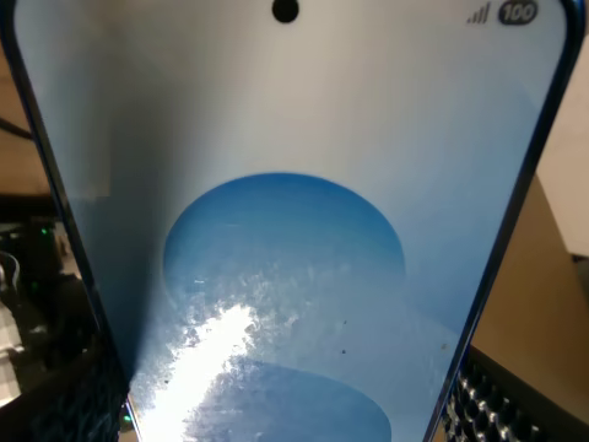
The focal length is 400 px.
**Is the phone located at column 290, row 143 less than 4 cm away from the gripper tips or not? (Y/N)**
N.

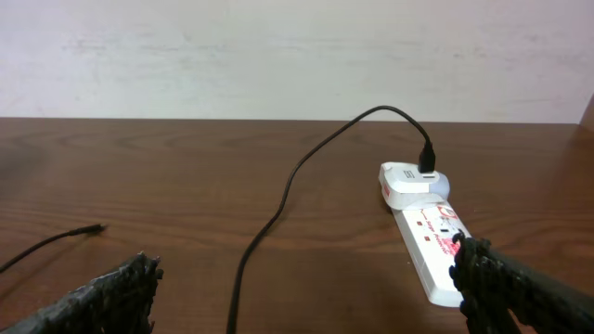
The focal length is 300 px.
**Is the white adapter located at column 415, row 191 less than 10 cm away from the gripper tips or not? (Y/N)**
N.

